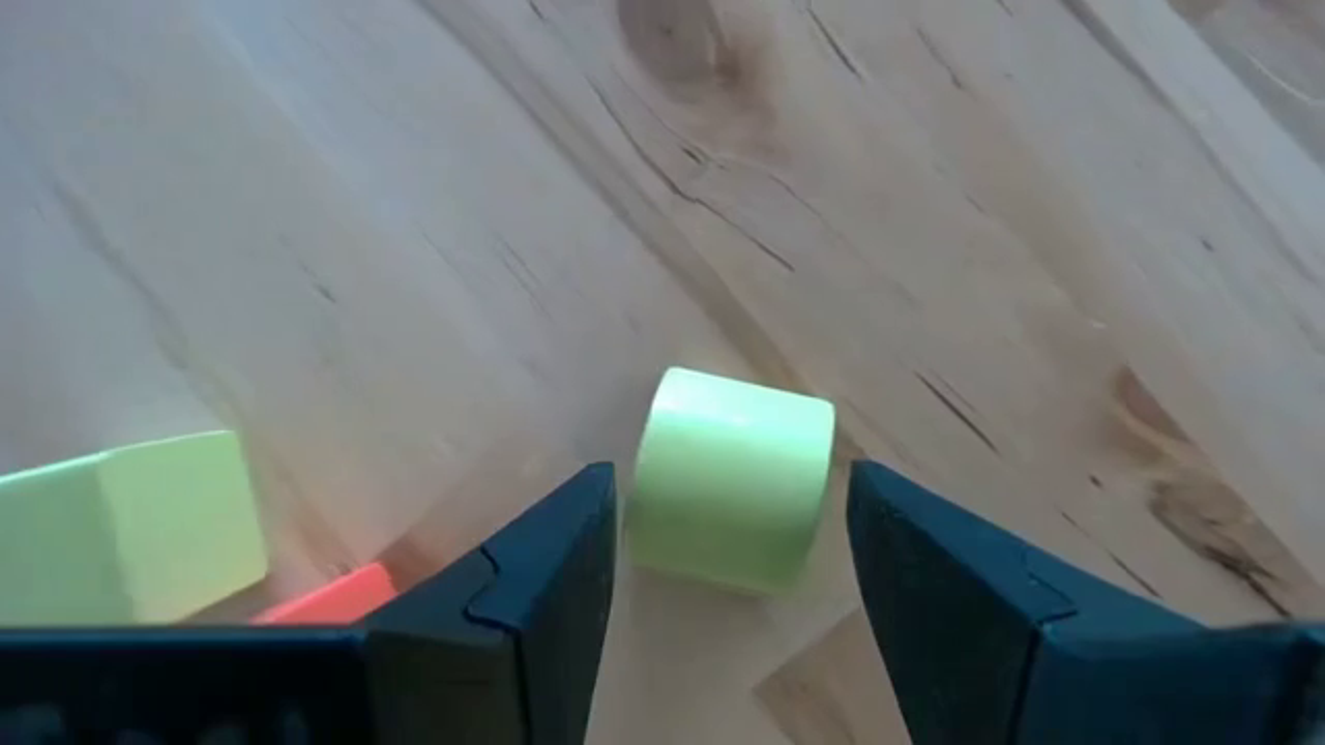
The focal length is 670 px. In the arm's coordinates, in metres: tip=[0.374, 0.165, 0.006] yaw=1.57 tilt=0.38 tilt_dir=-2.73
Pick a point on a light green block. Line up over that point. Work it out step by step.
Light green block: at (725, 439)
Spot straight below the gripper: (740, 488)
Error right in the image ~ -0.002 m
Error up in the image ~ 0.008 m
Image right, in the arm's axes = (cos(yaw), sin(yaw)) = (cos(1.57), sin(1.57)) = (0.001, 1.000)
Image up, in the arm's axes = (-sin(yaw), cos(yaw)) = (-1.000, 0.001)
Move = error right * image right + error up * image up = -0.002 * (0.001, 1.000) + 0.008 * (-1.000, 0.001) = (-0.008, -0.002) m
Target = tip + move = (0.374, 0.165) + (-0.008, -0.002) = (0.366, 0.163) m
Length of the move = sqrt((-0.008)**2 + (-0.002)**2) = 0.008 m
Lined up to begin with (within 0.02 m)? 0.008 < 0.02, so yes
